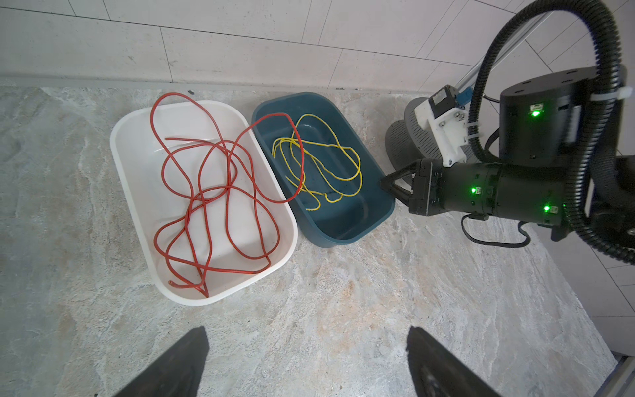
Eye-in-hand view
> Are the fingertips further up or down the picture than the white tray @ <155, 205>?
down
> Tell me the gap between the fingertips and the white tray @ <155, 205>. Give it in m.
approximately 0.288 m
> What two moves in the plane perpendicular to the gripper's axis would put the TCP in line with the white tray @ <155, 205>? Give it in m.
0.196 m to the left, 0.037 m down
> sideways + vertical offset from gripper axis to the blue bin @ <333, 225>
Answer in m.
0.049 m to the right, 0.100 m down
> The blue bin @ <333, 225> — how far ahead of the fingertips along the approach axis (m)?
approximately 0.262 m
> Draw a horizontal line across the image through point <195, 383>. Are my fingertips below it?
no
